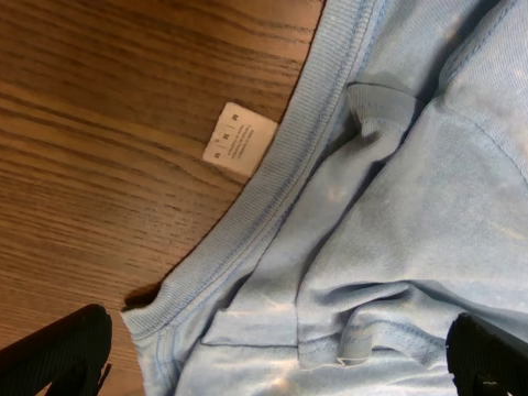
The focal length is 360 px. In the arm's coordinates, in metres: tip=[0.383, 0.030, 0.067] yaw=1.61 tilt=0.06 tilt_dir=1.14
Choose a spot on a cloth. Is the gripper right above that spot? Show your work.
Cloth: pixel (432, 205)
Going straight down, the gripper lands at: (272, 201)
Error right in the image ≈ 0.065 m
Error up in the image ≈ 0.004 m
Image right, in the arm's axes = (cos(yaw), sin(yaw)) = (cos(1.61), sin(1.61)) = (-0.039, 0.999)
Image up, in the arm's axes = (-sin(yaw), cos(yaw)) = (-0.999, -0.039)
Move = error right × image right + error up × image up = 0.065 × (-0.039, 0.999) + 0.004 × (-0.999, -0.039) = (-0.007, 0.065) m
Target = tip + move = (0.383, 0.030) + (-0.007, 0.065) = (0.376, 0.095) m
Length of the move = √((-0.007)² + 0.065²) = 0.065 m
Lined up (within 0.02 m)? 0.065 ≥ 0.02, so no
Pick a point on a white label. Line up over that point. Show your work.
White label: pixel (244, 131)
Going straight down, the gripper lands at: (272, 201)
Error right in the image ≈ -0.011 m
Error up in the image ≈ 0.030 m
Image right, in the arm's axes = (cos(yaw), sin(yaw)) = (cos(1.61), sin(1.61)) = (-0.039, 0.999)
Image up, in the arm's axes = (-sin(yaw), cos(yaw)) = (-0.999, -0.039)
Move = error right × image right + error up × image up = -0.011 × (-0.039, 0.999) + 0.030 × (-0.999, -0.039) = (-0.030, -0.012) m
Target = tip + move = (0.383, 0.030) + (-0.030, -0.012) = (0.353, 0.018) m
Length of the move = √((-0.030)² + (-0.012)²) = 0.032 m
Lined up before the move (within 0.02 m)? 0.032 ≥ 0.02, so no
